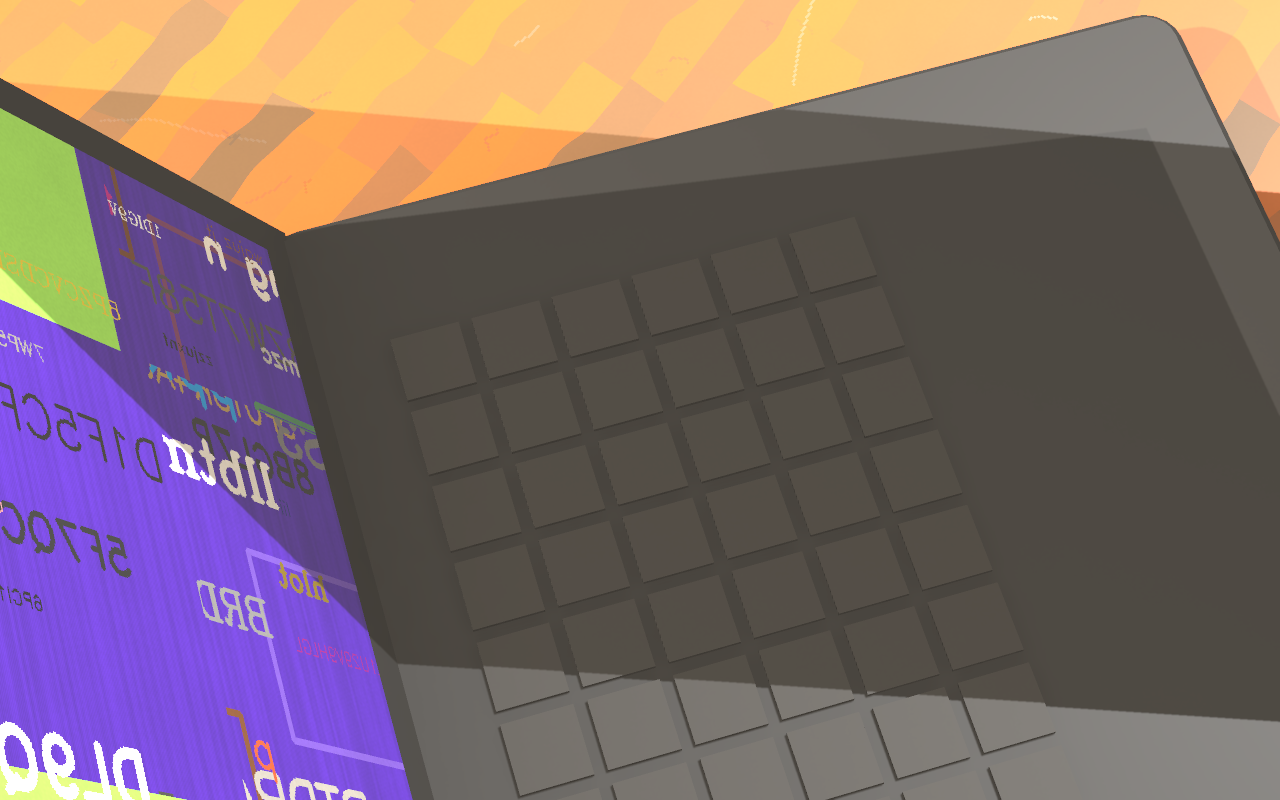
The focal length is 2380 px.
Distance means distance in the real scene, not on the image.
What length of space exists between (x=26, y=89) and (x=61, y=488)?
19.1cm

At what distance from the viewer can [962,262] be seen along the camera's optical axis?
54.9 cm

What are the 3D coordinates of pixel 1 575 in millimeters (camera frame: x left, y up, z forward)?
(107, -29, 398)

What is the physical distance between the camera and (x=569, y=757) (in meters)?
0.497

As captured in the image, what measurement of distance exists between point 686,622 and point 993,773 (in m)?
0.072

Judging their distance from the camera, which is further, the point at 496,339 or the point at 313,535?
the point at 496,339

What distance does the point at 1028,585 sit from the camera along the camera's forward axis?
1.686ft

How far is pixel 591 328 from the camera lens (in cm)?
54.1

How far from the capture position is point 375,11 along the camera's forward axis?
59.5 centimetres

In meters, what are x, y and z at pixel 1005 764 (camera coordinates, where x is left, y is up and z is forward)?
(-0.076, -0.076, 0.495)

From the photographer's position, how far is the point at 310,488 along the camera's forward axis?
0.508 m

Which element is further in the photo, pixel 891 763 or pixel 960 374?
pixel 960 374

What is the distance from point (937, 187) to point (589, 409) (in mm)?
99

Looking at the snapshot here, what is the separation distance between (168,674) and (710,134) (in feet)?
0.668

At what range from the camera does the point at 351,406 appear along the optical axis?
1.751ft

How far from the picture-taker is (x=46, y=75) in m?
0.587

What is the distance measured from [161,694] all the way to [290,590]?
0.198 feet

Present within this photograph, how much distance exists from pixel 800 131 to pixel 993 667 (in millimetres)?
139

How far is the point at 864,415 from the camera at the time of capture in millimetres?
531

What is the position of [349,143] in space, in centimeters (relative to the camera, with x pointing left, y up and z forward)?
(7.0, 6.2, 57.8)
